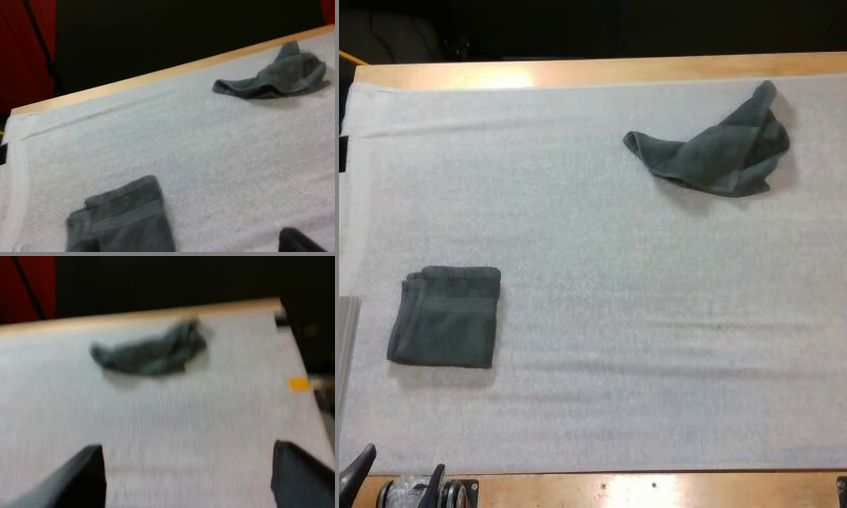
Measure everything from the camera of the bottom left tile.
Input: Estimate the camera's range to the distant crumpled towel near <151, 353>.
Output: Estimated at 65.3 cm.
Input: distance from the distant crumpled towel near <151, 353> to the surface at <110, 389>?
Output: Somewhere around 11.5 cm.
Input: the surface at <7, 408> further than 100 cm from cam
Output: no
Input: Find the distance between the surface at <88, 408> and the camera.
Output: Somewhere near 56.6 cm.
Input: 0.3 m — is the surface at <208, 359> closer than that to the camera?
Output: no
